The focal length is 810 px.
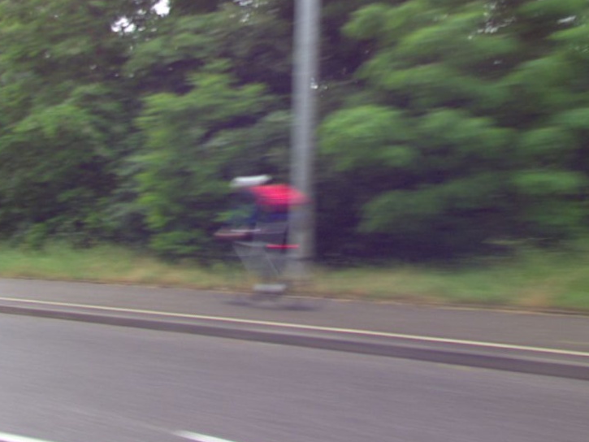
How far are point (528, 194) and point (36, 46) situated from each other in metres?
12.4

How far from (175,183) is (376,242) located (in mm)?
4067

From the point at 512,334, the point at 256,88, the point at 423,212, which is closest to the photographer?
the point at 512,334

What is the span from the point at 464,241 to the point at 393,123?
9.36 ft

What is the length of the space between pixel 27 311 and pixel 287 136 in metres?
5.54

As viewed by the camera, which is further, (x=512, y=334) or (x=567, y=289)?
(x=567, y=289)

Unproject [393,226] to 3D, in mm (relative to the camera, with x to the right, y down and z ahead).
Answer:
(1488, 70, 12508)

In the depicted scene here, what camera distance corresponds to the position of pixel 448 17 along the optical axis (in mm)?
10728

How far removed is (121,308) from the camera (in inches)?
444

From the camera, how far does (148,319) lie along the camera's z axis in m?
9.94

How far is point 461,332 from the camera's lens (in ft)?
28.6

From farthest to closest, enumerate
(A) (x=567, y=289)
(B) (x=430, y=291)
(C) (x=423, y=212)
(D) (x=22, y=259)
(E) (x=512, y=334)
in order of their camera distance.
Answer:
(D) (x=22, y=259) > (C) (x=423, y=212) > (B) (x=430, y=291) > (A) (x=567, y=289) > (E) (x=512, y=334)

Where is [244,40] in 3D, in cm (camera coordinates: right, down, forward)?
(-108, -377, 1722)

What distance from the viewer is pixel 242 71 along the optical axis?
1694cm

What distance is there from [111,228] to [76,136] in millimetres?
2781

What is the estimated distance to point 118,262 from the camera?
1633 centimetres

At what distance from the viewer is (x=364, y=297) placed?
9857 mm

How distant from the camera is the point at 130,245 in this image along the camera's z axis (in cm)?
1848

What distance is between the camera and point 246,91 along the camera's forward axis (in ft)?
48.1

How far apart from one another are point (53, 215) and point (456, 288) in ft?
39.8

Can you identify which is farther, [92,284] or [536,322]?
[92,284]

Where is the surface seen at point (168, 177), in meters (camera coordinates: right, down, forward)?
(-2.37, -0.78, 15.03)

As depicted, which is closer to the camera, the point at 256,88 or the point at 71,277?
the point at 71,277
